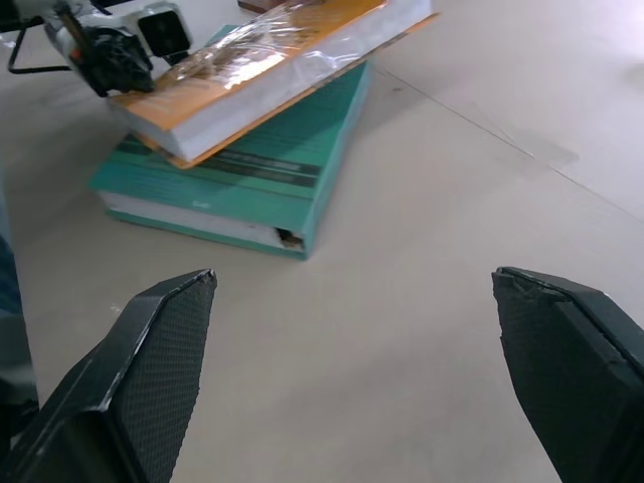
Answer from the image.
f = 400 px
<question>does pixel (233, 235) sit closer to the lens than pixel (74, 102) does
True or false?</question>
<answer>True.</answer>
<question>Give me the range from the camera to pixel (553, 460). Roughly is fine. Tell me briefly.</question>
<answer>Measured from the camera, pixel (553, 460) is 7 centimetres away.</answer>
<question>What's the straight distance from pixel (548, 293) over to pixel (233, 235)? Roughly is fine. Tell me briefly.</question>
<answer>distance from pixel (548, 293) to pixel (233, 235) is roughly 22 centimetres</answer>
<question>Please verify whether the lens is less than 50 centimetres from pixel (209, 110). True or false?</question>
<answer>True.</answer>
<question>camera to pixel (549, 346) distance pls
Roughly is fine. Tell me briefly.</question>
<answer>Pixel (549, 346) is at a depth of 7 centimetres.</answer>
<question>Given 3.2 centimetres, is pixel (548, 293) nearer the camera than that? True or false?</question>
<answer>False.</answer>
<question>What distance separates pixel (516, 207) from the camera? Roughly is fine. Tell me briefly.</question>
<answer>Looking through the camera, pixel (516, 207) is about 27 centimetres away.</answer>
